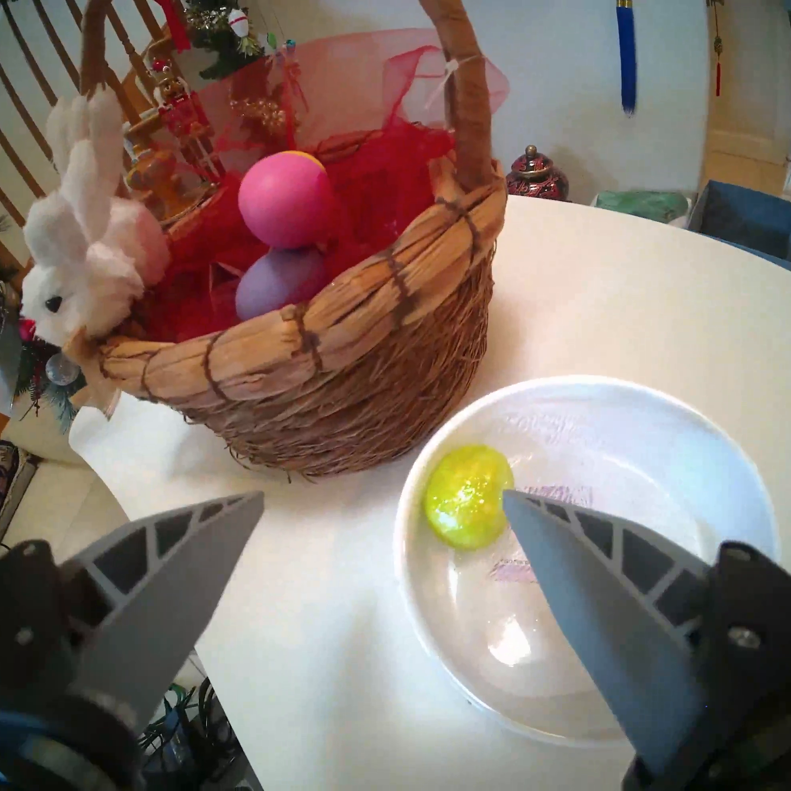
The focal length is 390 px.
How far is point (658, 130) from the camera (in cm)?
98.4
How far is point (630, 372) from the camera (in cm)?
21.9
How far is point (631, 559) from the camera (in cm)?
6.9
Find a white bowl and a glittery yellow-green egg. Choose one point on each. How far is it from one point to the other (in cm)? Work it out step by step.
White bowl: at (596, 385), depth: about 16.1 cm
Glittery yellow-green egg: at (469, 496), depth: about 14.8 cm
Offset in the image plane: about 7.3 cm
Depth offset = 16.1 - 14.8 = 1.3 cm
Distance = sqrt(offset in the image plane^2 + depth offset^2) = sqrt(7.3^2 + 1.3^2) = 7.4 cm
